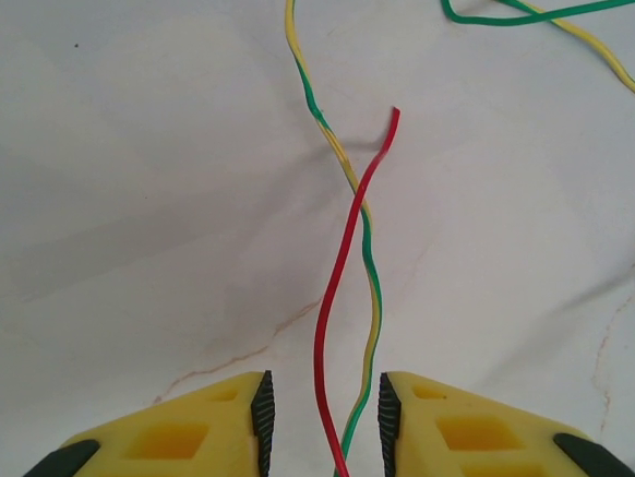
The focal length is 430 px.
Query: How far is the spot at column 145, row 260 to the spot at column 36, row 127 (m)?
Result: Straight line: 0.060 m.
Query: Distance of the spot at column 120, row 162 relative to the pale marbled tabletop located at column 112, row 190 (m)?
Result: That's roughly 0.010 m.
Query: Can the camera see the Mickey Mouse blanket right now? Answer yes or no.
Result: no
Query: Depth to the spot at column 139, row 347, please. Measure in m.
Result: I'd estimate 0.140 m.
